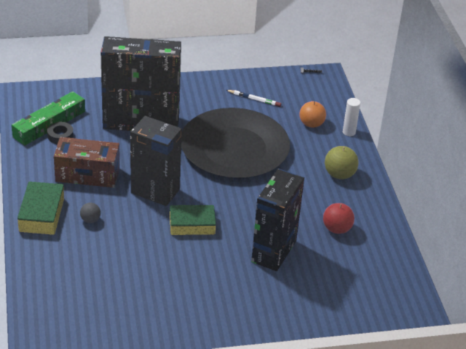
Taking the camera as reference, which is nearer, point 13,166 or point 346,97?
point 13,166

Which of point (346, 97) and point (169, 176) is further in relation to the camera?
point (346, 97)

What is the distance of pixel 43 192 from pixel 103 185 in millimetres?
141

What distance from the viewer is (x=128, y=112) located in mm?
2541

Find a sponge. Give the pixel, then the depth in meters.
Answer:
(41, 208), 2.309 meters

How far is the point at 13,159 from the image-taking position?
247.9cm

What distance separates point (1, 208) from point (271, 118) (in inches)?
55.28

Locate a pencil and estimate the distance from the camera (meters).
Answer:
(255,98), 2.683 meters

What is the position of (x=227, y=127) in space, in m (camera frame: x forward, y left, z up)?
(2.599, 0.013, 0.108)

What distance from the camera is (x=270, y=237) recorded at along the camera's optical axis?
2214mm

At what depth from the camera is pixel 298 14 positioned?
4675 mm

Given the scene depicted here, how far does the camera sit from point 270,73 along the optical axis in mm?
2774

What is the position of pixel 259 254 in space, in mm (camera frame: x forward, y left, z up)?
(2256, -53, -159)

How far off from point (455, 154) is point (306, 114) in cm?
34.9

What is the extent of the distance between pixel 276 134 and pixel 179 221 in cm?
38.2

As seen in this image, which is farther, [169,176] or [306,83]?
[306,83]

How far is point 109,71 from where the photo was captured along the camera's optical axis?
2.469 metres

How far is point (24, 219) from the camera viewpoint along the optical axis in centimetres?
228.3

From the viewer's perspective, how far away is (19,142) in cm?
252.3
